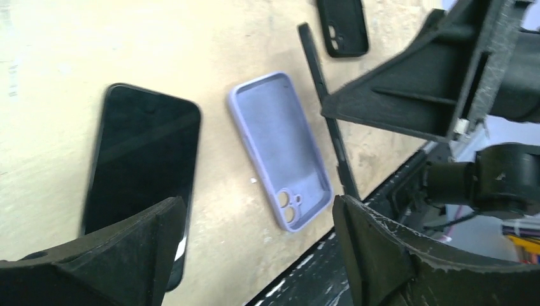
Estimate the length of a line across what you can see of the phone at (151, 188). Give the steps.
Physical size ≈ 6.9 cm
Edges: (90, 177), (191, 195)
Apparent size = √((191 - 90)² + (195 - 177)²) = 103 px
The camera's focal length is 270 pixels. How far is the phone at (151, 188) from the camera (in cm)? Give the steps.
Distance from the camera = focal length × physical size / apparent size = 270 × 6.9 / 103 = 18.1 cm
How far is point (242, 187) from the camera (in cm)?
25.0
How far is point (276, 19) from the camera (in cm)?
28.4
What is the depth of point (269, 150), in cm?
26.6
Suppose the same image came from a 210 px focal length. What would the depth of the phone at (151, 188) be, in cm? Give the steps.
Distance from the camera = focal length × physical size / apparent size = 210 × 6.9 / 103 = 14.1 cm
